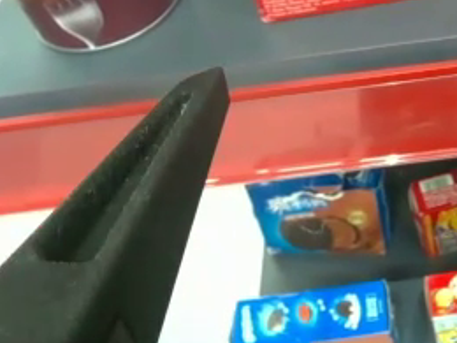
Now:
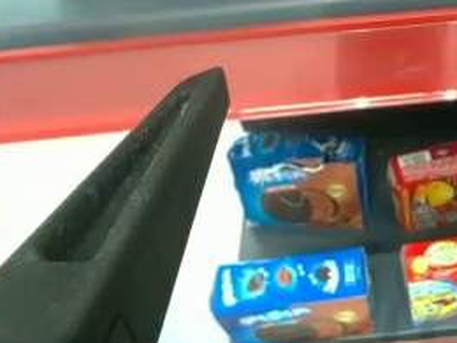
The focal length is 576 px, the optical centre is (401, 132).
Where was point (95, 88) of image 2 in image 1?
[86, 156]
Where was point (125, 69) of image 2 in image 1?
[116, 136]
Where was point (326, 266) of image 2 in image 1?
[347, 300]
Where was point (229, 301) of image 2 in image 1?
[249, 339]
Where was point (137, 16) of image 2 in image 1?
[127, 79]
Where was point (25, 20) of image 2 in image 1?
[12, 86]
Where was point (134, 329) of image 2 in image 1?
on the gripper
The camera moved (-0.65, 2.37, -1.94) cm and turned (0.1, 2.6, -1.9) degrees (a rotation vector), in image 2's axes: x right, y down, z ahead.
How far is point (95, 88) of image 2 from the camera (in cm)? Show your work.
In image 1: (86, 156)
Lens distortion: small
With the camera's turn undone = (86, 156) rotated by (-0.1, -2.6, 1.9) degrees = (50, 146)
Disparity in y = 146 - 88 = 58 px
Pixels from centre = 146 - 132 = 14 px
Depth = (focal length · move down - pixels from centre · move ahead) / disparity = (576 · 2.37 - 14 · (-1.94)) / 58 = (1365.12 - (-27.16)) / 58 = 1392.28 / 58 = 24.0 cm
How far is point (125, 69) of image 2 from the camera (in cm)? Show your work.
In image 1: (116, 136)
Lens distortion: small
With the camera's turn undone = (116, 136) rotated by (-0.1, -2.6, 1.9) degrees = (83, 127)
Disparity in y = 127 - 69 = 58 px
Pixels from centre = 127 - 132 = -5 px
Depth = (focal length · move down - pixels from centre · move ahead) / disparity = (576 · 2.37 - (-5) · (-1.94)) / 58 = (1365.12 - 9.7) / 58 = 1355.42 / 58 = 23.4 cm
